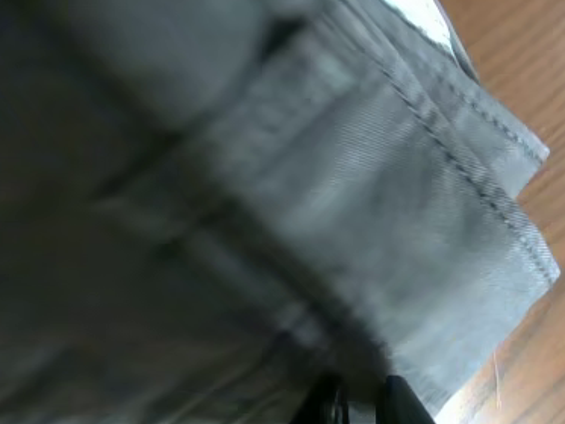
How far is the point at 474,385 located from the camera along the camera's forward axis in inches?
7.06

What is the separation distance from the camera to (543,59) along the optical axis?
13.9 cm

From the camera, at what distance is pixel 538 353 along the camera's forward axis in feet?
0.62

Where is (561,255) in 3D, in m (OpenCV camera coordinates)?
(0.106, 0.016, 0.173)

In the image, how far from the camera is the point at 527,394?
197 millimetres

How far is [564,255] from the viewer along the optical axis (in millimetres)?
174

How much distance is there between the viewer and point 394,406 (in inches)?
2.98

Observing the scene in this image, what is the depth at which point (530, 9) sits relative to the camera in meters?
0.13

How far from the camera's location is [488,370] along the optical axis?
0.590 ft

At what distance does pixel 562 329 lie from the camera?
190 mm
